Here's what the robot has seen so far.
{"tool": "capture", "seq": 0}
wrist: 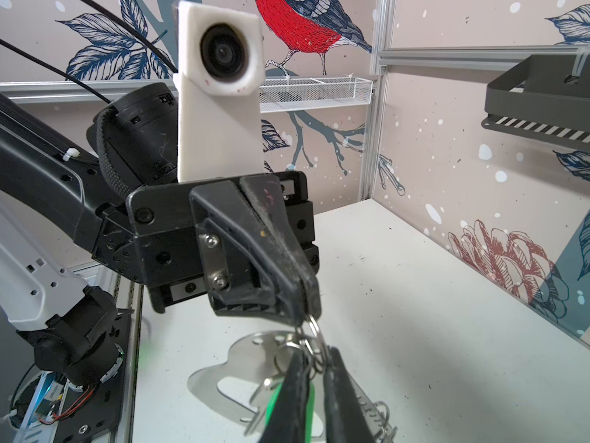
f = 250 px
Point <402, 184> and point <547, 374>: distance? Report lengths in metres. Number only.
0.53
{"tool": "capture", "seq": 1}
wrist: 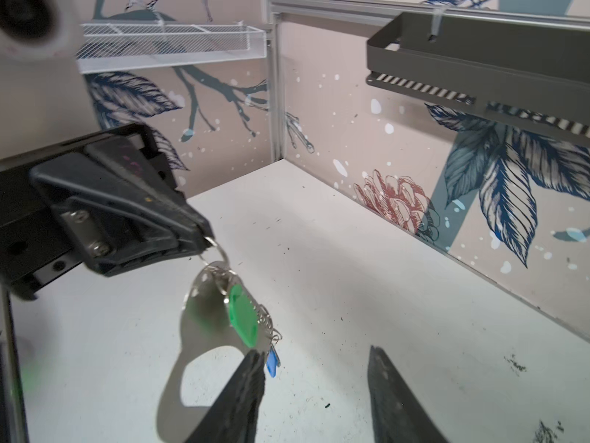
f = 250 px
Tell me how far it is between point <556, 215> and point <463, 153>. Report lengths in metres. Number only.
0.19
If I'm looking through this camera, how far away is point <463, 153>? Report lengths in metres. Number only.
0.49
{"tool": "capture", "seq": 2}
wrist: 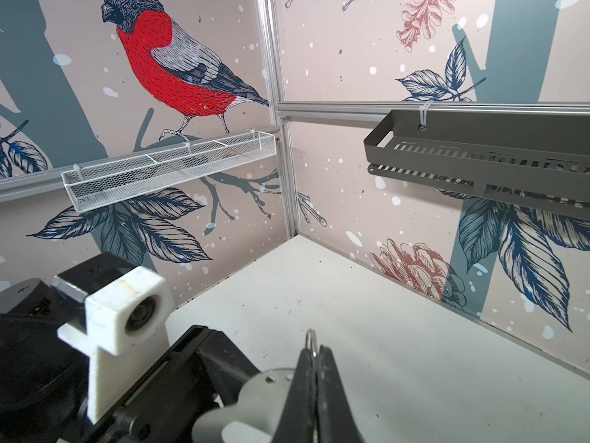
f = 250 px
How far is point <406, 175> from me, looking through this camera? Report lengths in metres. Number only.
0.43
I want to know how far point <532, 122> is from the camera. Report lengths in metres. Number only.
0.34
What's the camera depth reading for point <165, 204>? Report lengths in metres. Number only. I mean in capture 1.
0.13
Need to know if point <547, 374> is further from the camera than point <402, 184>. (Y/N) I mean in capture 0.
N.
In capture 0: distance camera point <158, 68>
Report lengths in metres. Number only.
0.55
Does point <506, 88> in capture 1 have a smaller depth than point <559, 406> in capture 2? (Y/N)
Y.
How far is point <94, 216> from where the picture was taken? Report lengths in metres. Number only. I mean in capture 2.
0.59
